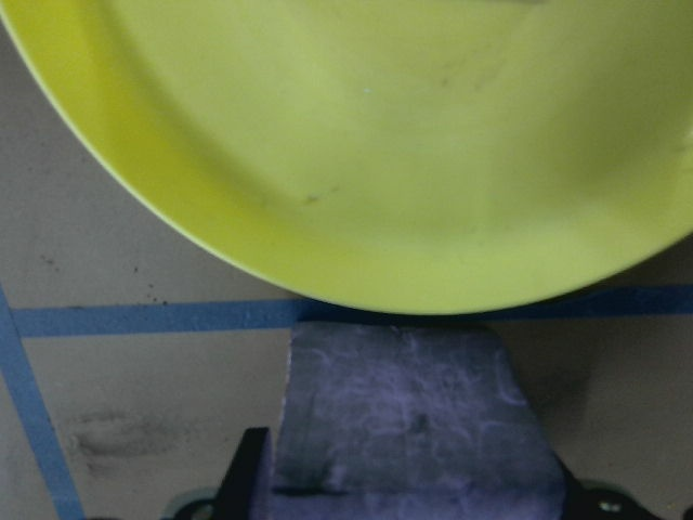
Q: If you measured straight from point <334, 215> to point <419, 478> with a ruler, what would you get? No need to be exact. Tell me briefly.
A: Estimated: 67 mm.
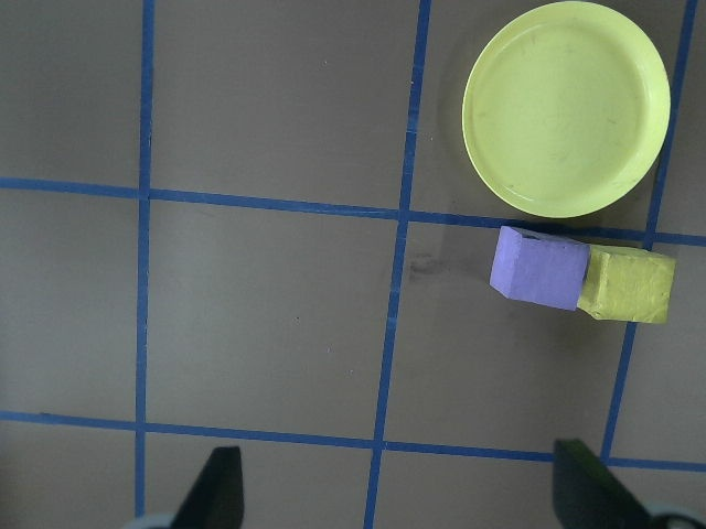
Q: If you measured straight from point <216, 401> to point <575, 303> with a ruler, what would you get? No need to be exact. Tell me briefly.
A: Estimated: 357 mm.
